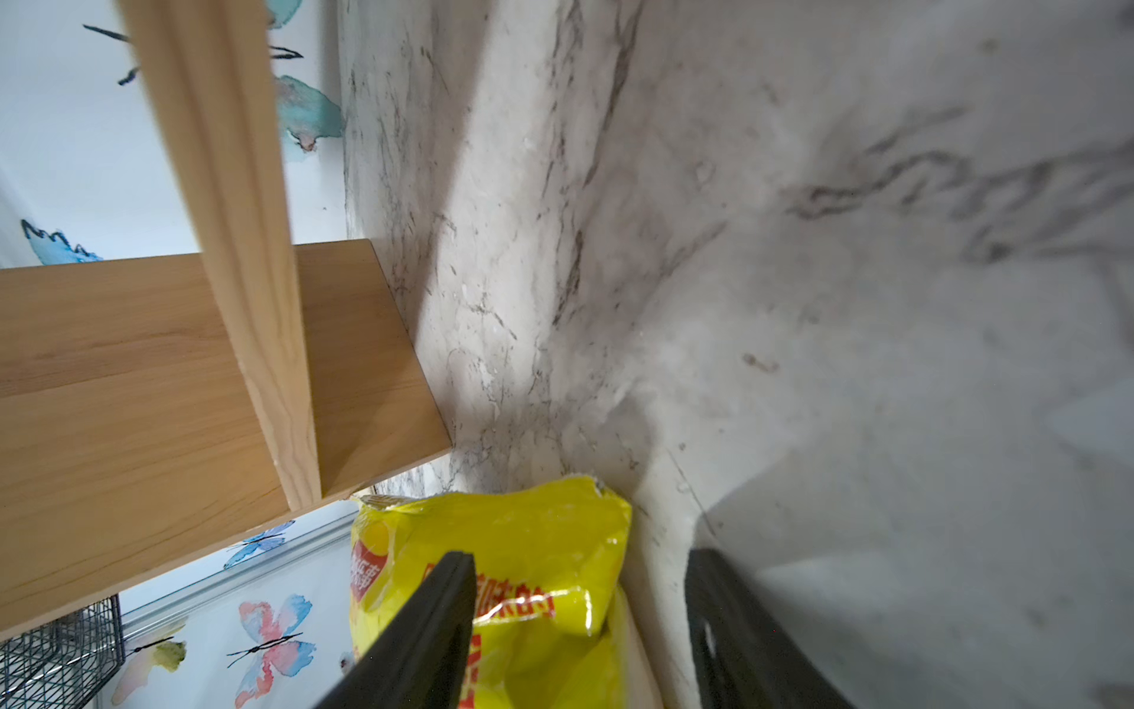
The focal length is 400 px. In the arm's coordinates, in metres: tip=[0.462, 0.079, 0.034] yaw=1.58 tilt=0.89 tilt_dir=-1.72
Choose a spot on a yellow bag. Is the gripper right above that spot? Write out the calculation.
Yellow bag: at (545, 537)
Where the gripper would land: (572, 578)
Error right in the picture ~ -0.012 m
Error up in the picture ~ 0.002 m
Picture right, in the arm's axes = (cos(yaw), sin(yaw)) = (cos(1.58), sin(1.58)) = (-0.009, 1.000)
Picture up, in the arm's axes = (-sin(yaw), cos(yaw)) = (-1.000, -0.009)
Move = error right * picture right + error up * picture up = -0.012 * (-0.009, 1.000) + 0.002 * (-1.000, -0.009) = (-0.002, -0.012) m
Target = tip + move = (0.462, 0.079) + (-0.002, -0.012) = (0.460, 0.067) m
Distance to move = sqrt((-0.002)**2 + (-0.012)**2) = 0.012 m
Lined up (within 0.02 m)? 0.012 < 0.02, so yes
